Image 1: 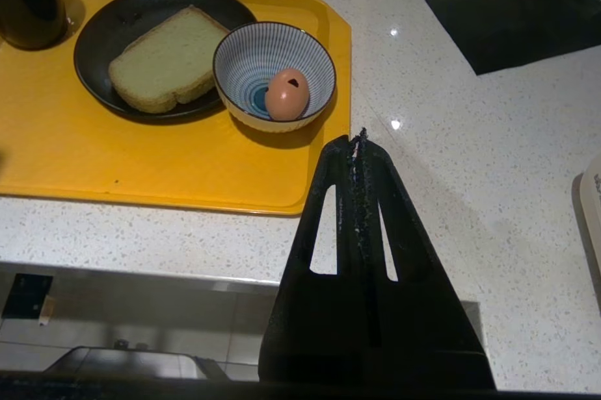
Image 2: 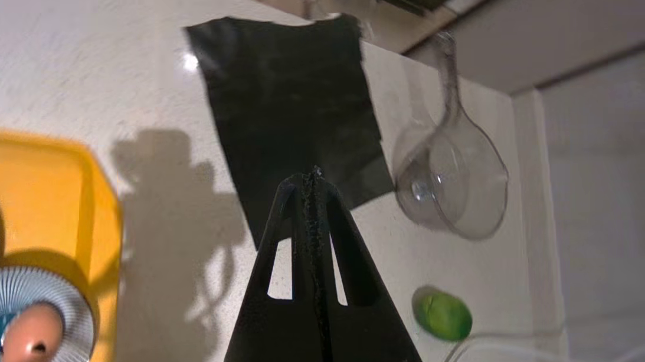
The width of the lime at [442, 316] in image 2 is 8.5 centimetres.
